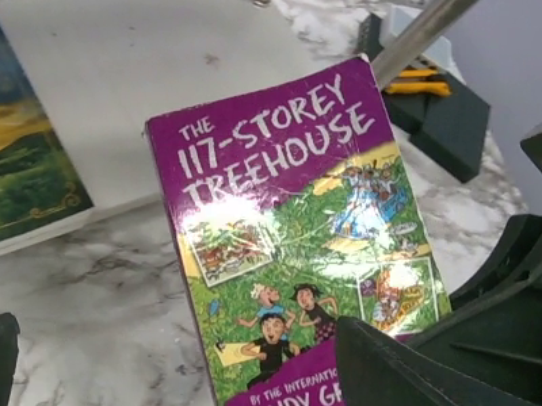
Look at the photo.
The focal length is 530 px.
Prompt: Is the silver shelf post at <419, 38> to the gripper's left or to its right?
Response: right

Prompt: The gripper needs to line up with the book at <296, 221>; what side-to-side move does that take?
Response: right: 0.059 meters

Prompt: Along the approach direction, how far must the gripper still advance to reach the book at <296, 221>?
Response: 0.121 meters

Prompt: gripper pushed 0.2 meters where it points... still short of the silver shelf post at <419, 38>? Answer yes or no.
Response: yes

